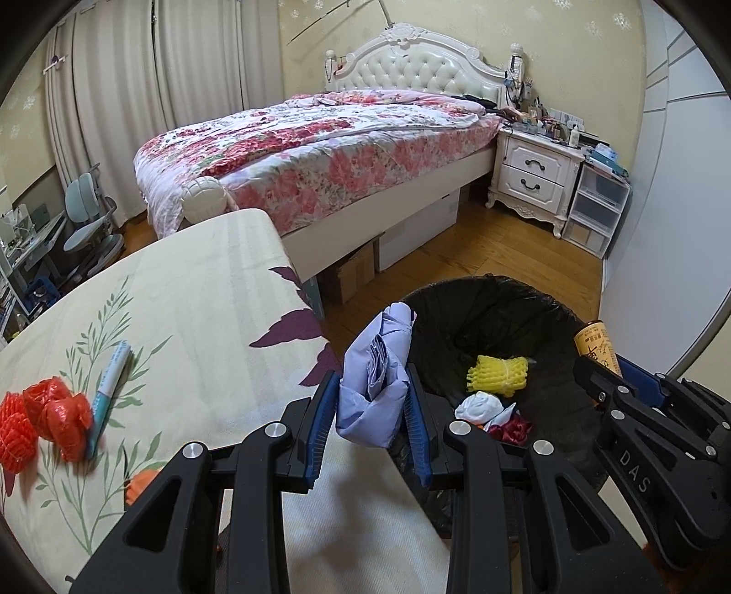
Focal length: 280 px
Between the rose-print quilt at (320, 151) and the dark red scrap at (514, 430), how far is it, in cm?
roughly 68.7 cm
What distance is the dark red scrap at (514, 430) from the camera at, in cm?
roughly 25.4 cm
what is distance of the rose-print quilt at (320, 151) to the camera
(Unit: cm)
roughly 61.1 cm
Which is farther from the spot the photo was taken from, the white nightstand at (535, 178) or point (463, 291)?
the white nightstand at (535, 178)
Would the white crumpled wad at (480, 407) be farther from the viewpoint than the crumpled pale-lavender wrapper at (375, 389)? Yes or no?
yes
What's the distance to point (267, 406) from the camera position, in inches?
roughly 5.5 in
